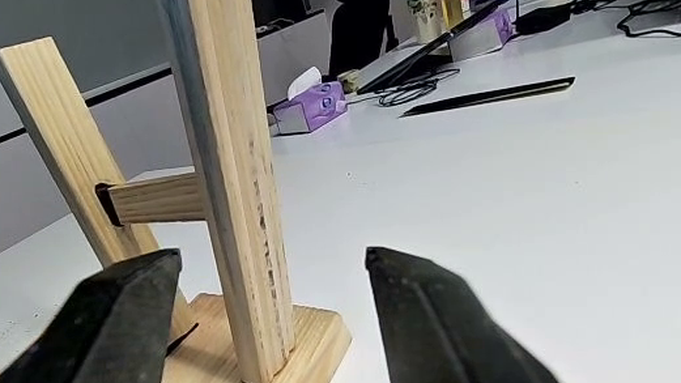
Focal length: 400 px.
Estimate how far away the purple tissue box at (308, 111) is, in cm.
77.2
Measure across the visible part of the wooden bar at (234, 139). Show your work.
Actual size ≈ 3.5 cm
Opposite edges: (191, 147), (268, 134)
Apparent size = √((268 - 191)² + (147 - 134)²) = 78 px
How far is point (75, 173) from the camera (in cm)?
24.3
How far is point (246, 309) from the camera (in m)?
0.19
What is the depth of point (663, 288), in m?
0.20
